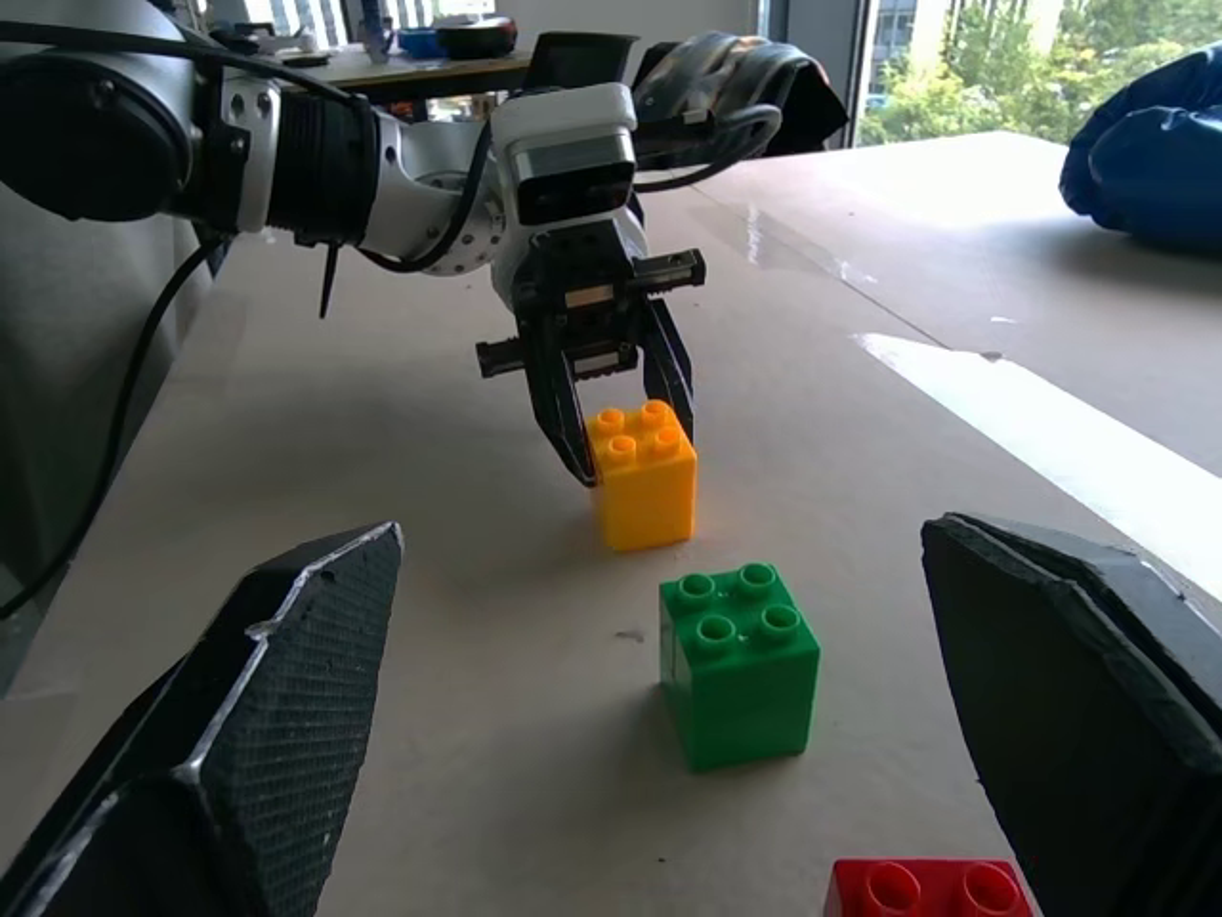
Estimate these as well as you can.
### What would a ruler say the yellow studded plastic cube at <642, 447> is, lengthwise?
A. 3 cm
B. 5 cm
B. 5 cm

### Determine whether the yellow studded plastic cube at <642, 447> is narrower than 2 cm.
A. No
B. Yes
A. No

